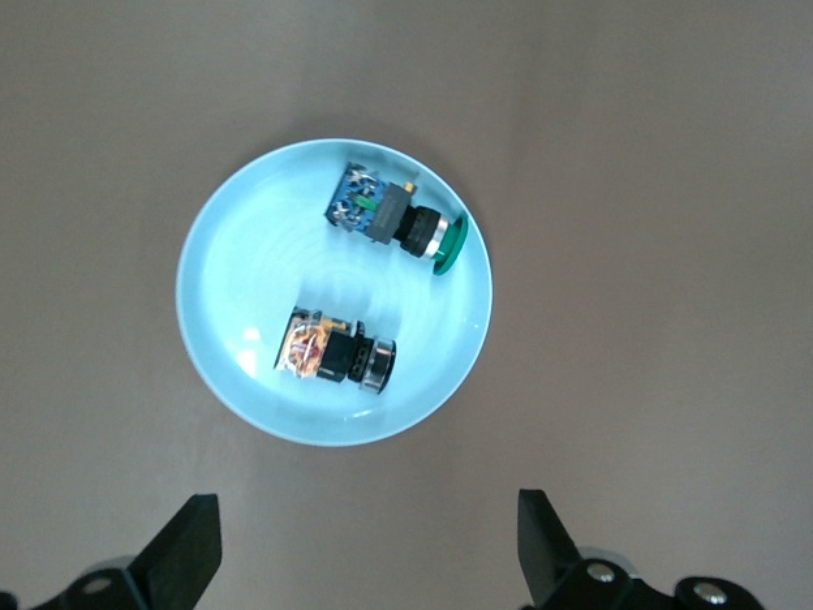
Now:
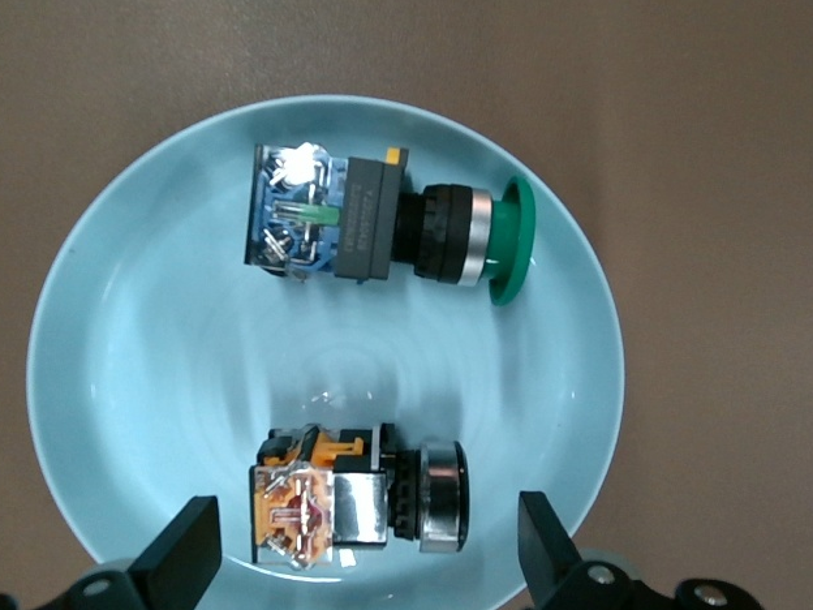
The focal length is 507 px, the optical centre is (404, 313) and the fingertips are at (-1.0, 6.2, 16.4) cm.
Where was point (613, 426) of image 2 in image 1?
[471, 360]
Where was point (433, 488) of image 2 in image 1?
[376, 357]
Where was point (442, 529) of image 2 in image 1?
[374, 379]
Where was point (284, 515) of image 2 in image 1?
[298, 347]
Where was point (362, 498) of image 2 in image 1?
[341, 350]
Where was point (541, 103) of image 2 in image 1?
[487, 182]
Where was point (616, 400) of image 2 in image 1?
[478, 344]
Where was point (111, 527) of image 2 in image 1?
[197, 329]
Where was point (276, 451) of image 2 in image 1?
[301, 314]
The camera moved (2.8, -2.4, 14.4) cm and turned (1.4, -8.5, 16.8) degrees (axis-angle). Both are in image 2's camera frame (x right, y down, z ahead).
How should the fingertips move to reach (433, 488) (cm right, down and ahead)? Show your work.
In image 1: (376, 357)
Lens distortion: small
Corrected for the turn = (376, 357) rotated by (-1.4, 8.5, -16.8) degrees = (466, 365)
Shift in y = 365 - 488 = -123 px
Pixels from centre = 365 - 313 = 52 px
Depth = (focal length * move down - pixels from centre * move ahead) / shift = (507 * (-2.4) - 52 * 14.4) / (-123) = (-1216.8 - 748.8) / (-123) = -1965.6 / (-123) = 16.0 cm
Right of the camera = (x - centre x) * depth / focal length = (433 - 404) * 16.0 / 507 = 0.9 cm
Down from the camera = (y - centre y) * depth / focal length = (488 - 313) * 16.0 / 507 = 5.5 cm
Offset = (right, down, depth) - fingertips = (0.9, 5.5, 16.0) - (-1.0, 6.2, 16.4) = (1.9, -0.7, -0.4) cm
Between the fingers? yes
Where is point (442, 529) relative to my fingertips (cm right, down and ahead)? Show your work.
In image 1: (374, 379)
Lens distortion: small
Corrected for the turn = (374, 379) rotated by (-1.4, 8.5, -16.8) degrees = (471, 387)
Shift in y = 387 - 529 = -142 px
Pixels from centre = 387 - 313 = 74 px
Depth = (focal length * move down - pixels from centre * move ahead) / shift = (507 * (-2.4) - 74 * 14.4) / (-142) = (-1216.8 - 1065.6) / (-142) = -2282.4 / (-142) = 16.1 cm
Right of the camera = (x - centre x) * depth / focal length = (442 - 404) * 16.1 / 507 = 1.2 cm
Down from the camera = (y - centre y) * depth / focal length = (529 - 313) * 16.1 / 507 = 6.9 cm
Offset = (right, down, depth) - fingertips = (1.2, 6.9, 16.1) - (-1.0, 6.2, 16.4) = (2.2, 0.7, -0.3) cm
Between the fingers? maybe
